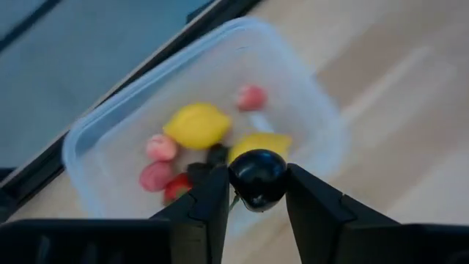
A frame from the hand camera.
**Question:** Depth of the small red strawberry at (178,187) from the viewer?
[A] 22 centimetres
[B] 13 centimetres
**Answer:** [A]

**Question:** Ignore everything else; how wide is the red berry at (251,101)?
[A] 6 centimetres
[B] 25 centimetres
[C] 12 centimetres
[D] 3 centimetres
**Answer:** [D]

**Question:** Quick one: is the yellow lemon at (198,127) under 6.7 centimetres wide?
[A] No
[B] Yes
**Answer:** [B]

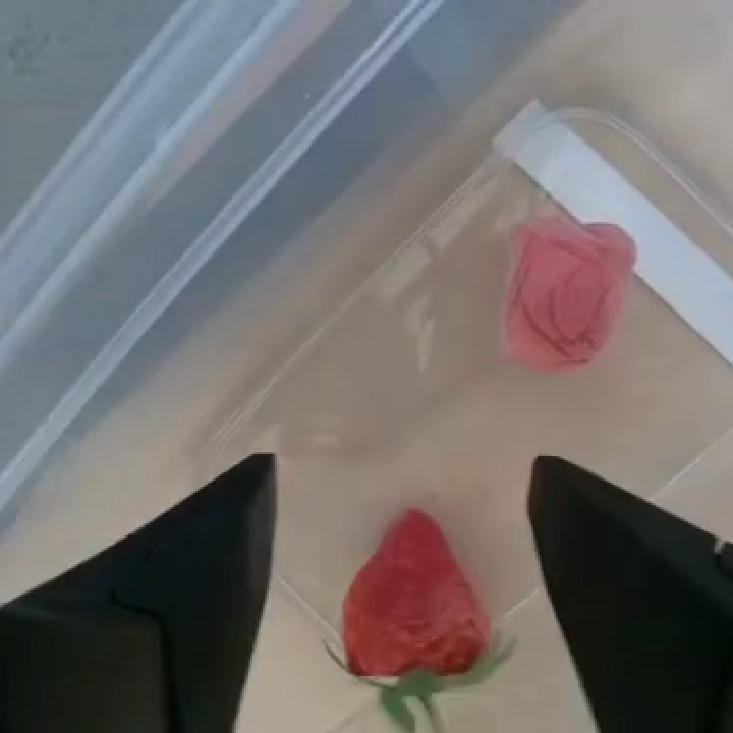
**Question:** Depth of the red strawberry at (412,611) from the viewer?
[A] 31 centimetres
[B] 7 centimetres
[C] 64 centimetres
[D] 15 centimetres
**Answer:** [D]

**Question:** Ignore everything else; how wide is the red strawberry at (412,611)?
[A] 3 centimetres
[B] 6 centimetres
**Answer:** [A]

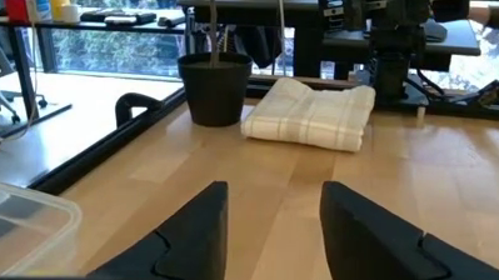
**Question:** Depth of the black plant pot from the viewer?
[A] 96 centimetres
[B] 39 centimetres
[C] 61 centimetres
**Answer:** [C]

**Question:** Ignore everything else; how wide is the black plant pot?
[A] 9 centimetres
[B] 15 centimetres
**Answer:** [A]

